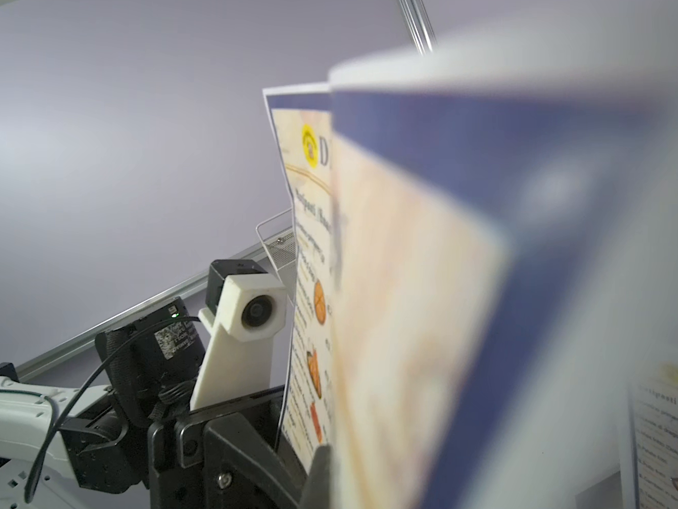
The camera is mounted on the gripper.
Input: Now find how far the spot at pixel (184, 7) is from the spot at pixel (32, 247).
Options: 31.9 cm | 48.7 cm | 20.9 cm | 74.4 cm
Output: 48.7 cm
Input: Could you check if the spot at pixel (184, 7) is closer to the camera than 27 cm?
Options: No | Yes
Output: No
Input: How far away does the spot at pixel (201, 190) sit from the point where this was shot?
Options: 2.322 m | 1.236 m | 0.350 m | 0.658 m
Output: 0.658 m
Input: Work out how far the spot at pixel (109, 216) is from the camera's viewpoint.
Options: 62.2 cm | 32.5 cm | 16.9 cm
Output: 62.2 cm
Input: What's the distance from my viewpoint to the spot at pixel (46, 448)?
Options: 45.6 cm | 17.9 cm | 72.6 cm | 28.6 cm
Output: 28.6 cm
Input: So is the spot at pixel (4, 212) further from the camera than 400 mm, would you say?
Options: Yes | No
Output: Yes
